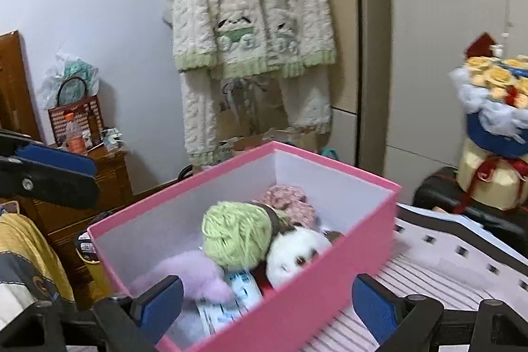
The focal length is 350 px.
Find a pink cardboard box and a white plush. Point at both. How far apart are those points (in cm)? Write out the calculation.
Pink cardboard box: at (318, 267), depth ~ 28.1 cm
White plush: at (295, 253), depth ~ 34.9 cm
Offset across the image ~ 1.4 cm
Depth offset = 34.9 - 28.1 = 6.8 cm
Total distance = sqrt(offset across the image**2 + depth offset**2) = sqrt(1.4**2 + 6.8**2) = 6.9 cm
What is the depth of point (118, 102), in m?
1.441
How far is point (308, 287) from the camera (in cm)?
28.4
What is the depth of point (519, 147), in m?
0.586
